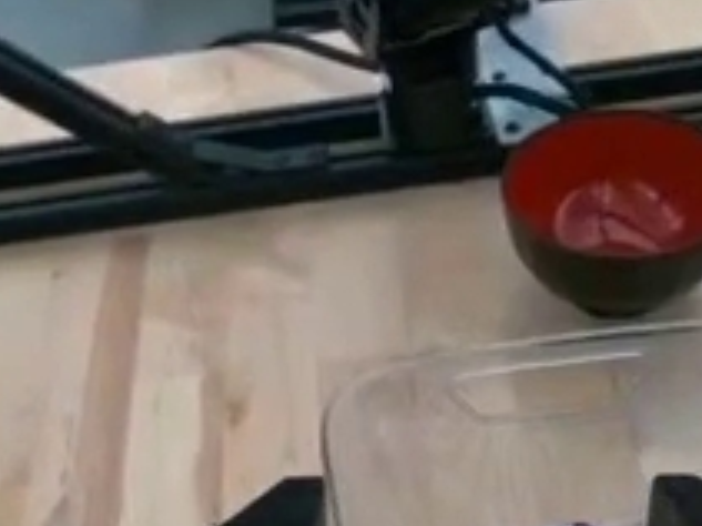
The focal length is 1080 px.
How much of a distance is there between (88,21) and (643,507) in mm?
2236

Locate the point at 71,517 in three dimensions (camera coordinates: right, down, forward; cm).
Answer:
(-12.7, 11.6, 48.7)

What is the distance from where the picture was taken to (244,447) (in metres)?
0.506

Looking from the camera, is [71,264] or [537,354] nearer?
[537,354]

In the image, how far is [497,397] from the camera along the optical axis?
20.00 inches

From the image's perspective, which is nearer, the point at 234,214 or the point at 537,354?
the point at 537,354

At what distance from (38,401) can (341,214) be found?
0.197 meters

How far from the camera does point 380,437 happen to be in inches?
19.62

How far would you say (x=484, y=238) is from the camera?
592 mm

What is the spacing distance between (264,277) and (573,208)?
0.171m

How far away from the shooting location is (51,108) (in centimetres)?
58.8

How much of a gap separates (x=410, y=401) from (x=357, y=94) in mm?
258

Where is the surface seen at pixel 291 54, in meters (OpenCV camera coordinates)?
(-0.041, -0.142, 0.753)

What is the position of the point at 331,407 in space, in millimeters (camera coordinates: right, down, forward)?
(-9, 70, 514)

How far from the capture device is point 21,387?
0.554 m

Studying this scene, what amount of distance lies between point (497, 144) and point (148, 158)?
19.8 centimetres

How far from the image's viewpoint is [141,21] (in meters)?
2.438

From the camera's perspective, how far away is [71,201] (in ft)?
2.100

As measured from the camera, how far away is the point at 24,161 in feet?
2.169

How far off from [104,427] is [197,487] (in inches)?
2.58
